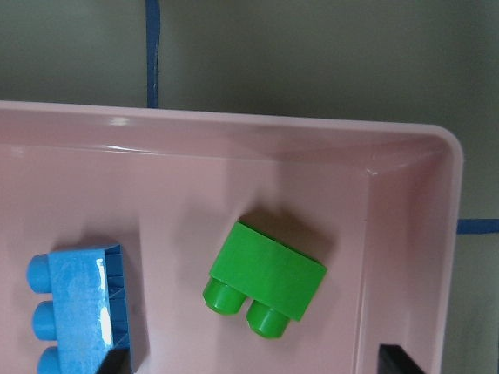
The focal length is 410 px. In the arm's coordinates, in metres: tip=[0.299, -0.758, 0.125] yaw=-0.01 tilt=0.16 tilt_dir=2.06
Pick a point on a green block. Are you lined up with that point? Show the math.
Green block: pixel (256, 268)
Where the gripper would land: (253, 305)
Gap right in the picture ≈ 0.002 m
Gap up in the picture ≈ 0.024 m
Picture right, in the arm's axes = (cos(yaw), sin(yaw)) = (cos(-0.01), sin(-0.01)) = (1.000, -0.010)
Picture up, in the arm's axes = (-sin(yaw), cos(yaw)) = (0.010, 1.000)
Move = gap right × picture right + gap up × picture up = 0.002 × (1.000, -0.010) + 0.024 × (0.010, 1.000) = (0.002, 0.024) m
Goal = tip + move = (0.299, -0.758) + (0.002, 0.024) = (0.301, -0.734) m
Length of the move = √(0.002² + 0.024²) = 0.024 m
Lined up (within 0.02 m)? 0.024 ≥ 0.02, so no
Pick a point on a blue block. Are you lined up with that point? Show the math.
Blue block: pixel (84, 317)
Where the gripper would land: (253, 305)
Gap right in the picture ≈ -0.105 m
Gap up in the picture ≈ -0.005 m
Picture right, in the arm's axes = (cos(yaw), sin(yaw)) = (cos(-0.01), sin(-0.01)) = (1.000, -0.010)
Picture up, in the arm's axes = (-sin(yaw), cos(yaw)) = (0.010, 1.000)
Move = gap right × picture right + gap up × picture up = -0.105 × (1.000, -0.010) + (-0.005) × (0.010, 1.000) = (-0.105, -0.004) m
Goal = tip + move = (0.299, -0.758) + (-0.105, -0.004) = (0.194, -0.762) m
Length of the move = √((-0.105)² + (-0.004)²) = 0.105 m
Lined up (within 0.02 m)? 0.105 ≥ 0.02, so no
